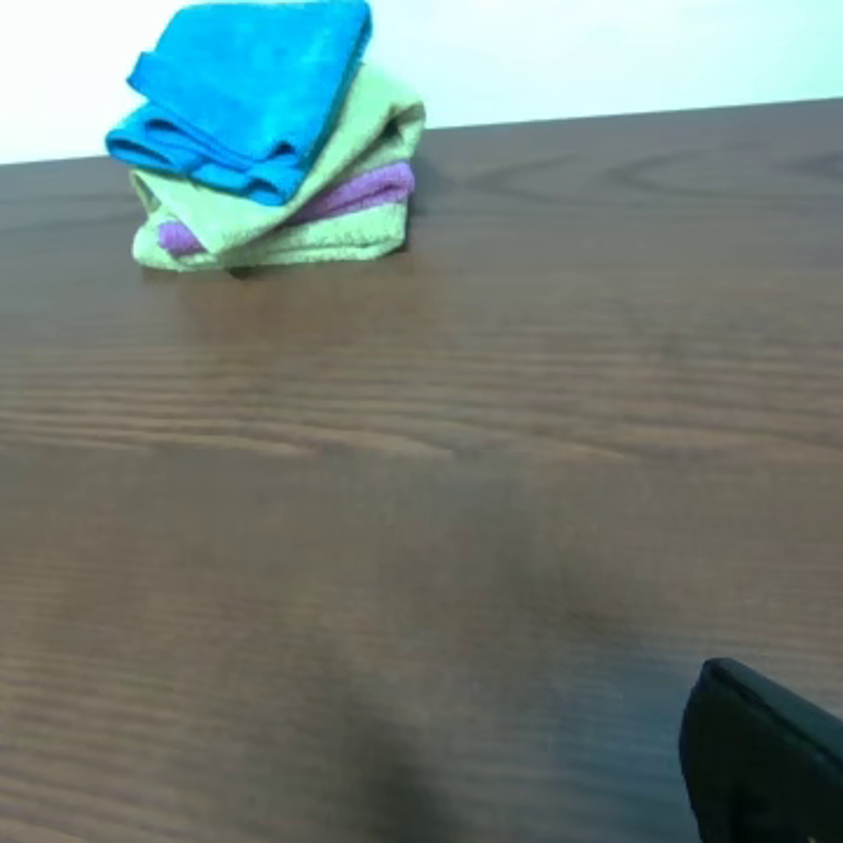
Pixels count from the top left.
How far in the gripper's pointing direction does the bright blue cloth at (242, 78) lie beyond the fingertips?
Looks like 15.8 in.

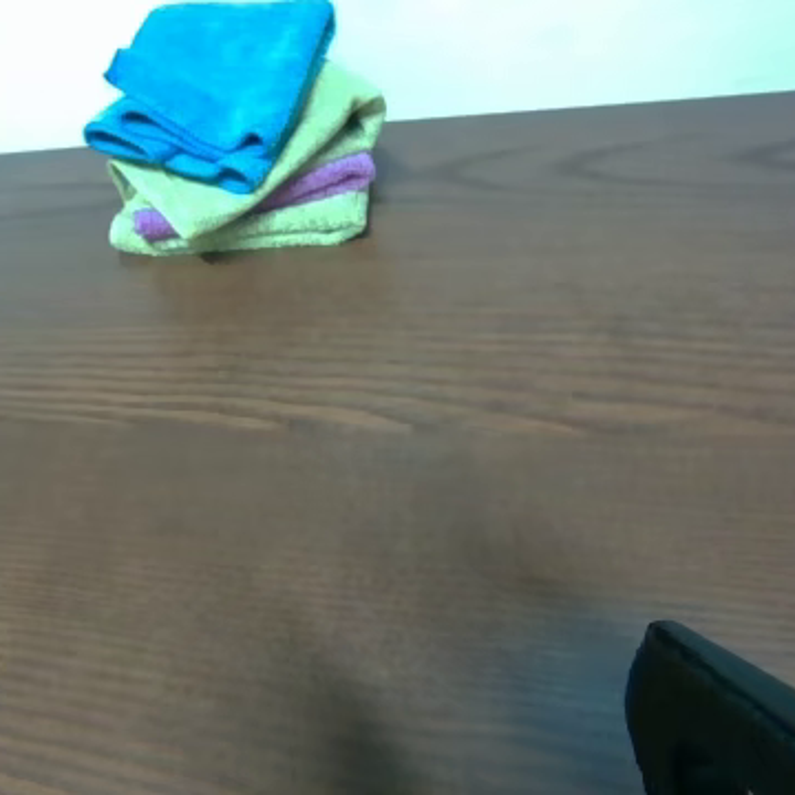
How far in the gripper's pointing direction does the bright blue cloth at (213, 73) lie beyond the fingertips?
Looks like 15.8 in.

